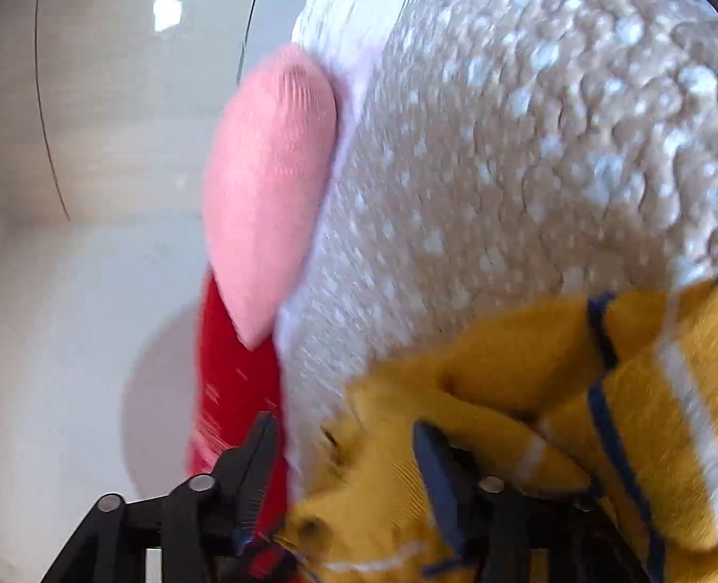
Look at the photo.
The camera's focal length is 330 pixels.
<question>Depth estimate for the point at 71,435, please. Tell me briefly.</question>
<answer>It's 1.04 m away.</answer>
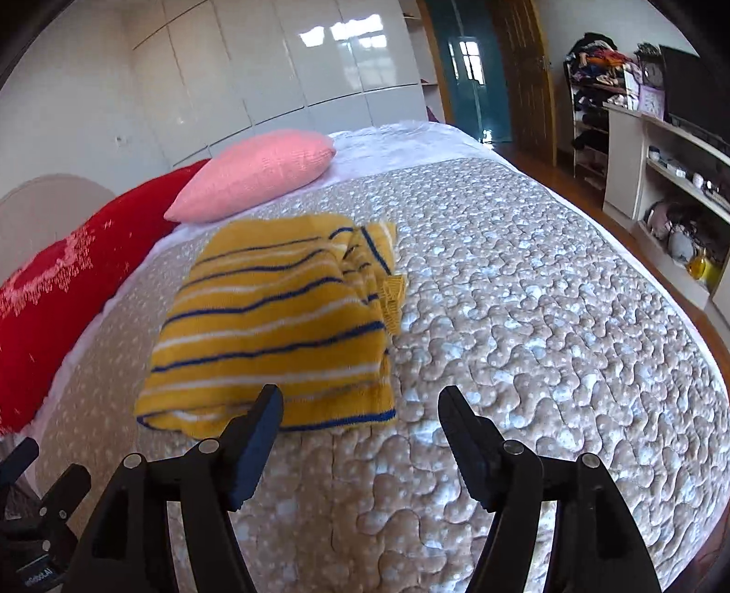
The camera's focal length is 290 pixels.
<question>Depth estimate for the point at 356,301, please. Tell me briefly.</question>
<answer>It's 0.17 m away.</answer>
